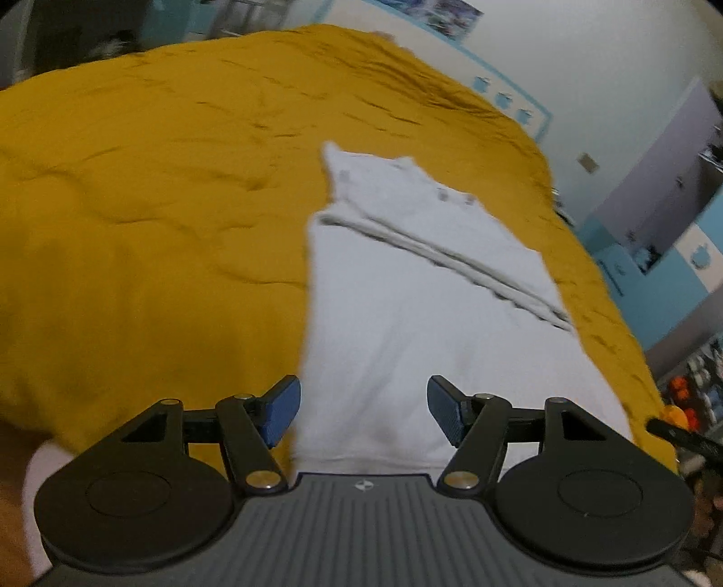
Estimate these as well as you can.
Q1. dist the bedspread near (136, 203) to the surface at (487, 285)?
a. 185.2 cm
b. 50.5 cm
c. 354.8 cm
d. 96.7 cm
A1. b. 50.5 cm

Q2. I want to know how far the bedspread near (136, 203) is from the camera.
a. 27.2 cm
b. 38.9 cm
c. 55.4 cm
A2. a. 27.2 cm

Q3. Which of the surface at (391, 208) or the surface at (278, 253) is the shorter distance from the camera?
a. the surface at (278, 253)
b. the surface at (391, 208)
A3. a. the surface at (278, 253)

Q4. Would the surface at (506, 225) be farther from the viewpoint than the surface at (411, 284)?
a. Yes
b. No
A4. a. Yes

